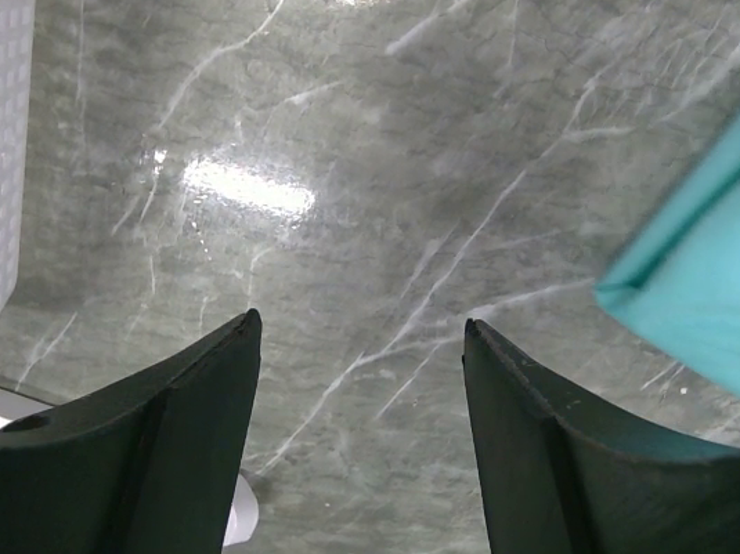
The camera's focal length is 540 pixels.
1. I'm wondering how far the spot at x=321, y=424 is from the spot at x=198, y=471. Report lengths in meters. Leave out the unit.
0.199
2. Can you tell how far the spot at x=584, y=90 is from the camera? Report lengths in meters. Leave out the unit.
0.222
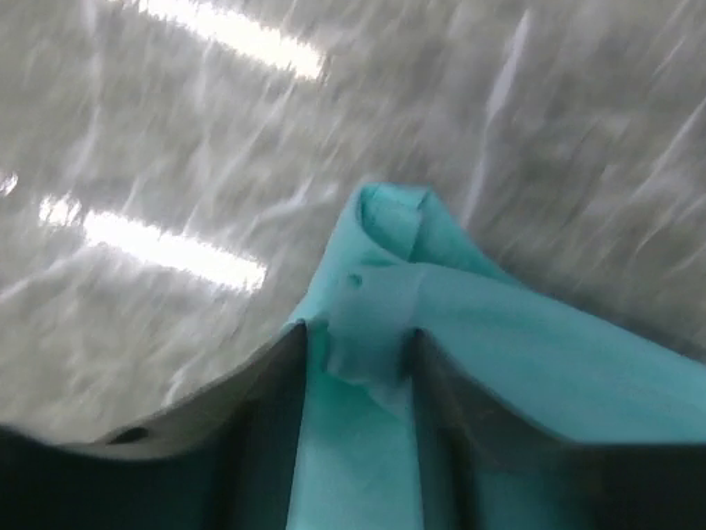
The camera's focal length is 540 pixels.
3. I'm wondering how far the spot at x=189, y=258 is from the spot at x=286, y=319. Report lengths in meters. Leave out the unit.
0.039
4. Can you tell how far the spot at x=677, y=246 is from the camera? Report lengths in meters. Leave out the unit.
0.181
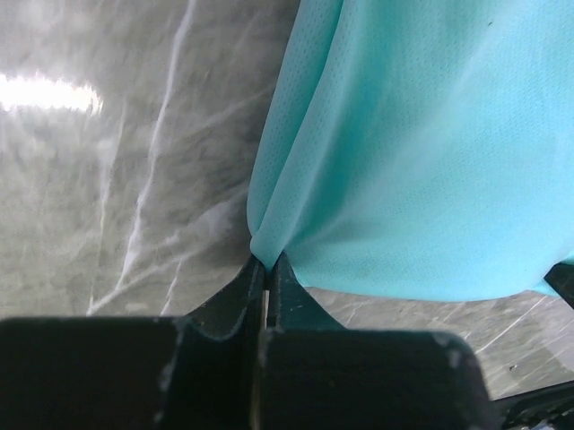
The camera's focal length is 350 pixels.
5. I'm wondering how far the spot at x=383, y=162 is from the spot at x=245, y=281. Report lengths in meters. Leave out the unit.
0.067
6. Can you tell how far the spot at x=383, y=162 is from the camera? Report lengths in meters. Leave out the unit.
0.130
